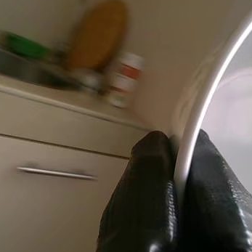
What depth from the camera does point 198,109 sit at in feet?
0.22

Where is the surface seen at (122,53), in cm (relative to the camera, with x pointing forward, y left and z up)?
(87.3, 1.0, 21.5)

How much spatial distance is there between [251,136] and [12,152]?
0.48 metres

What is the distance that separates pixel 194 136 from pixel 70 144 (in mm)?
533

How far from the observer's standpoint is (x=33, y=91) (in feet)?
1.72

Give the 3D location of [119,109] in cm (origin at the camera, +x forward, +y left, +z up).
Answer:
(74.7, 1.6, 4.3)

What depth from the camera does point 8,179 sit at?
55.7cm

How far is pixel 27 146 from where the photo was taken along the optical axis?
547 mm

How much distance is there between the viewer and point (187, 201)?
6.4cm

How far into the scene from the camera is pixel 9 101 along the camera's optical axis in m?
0.50

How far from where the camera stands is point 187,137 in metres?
0.07

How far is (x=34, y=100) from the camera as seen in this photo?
0.52m

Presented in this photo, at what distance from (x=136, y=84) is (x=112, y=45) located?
167 mm

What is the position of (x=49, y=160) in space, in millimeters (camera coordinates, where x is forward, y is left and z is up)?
(579, 146, -65)

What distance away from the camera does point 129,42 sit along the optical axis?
85.7cm

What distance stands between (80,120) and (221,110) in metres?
0.47
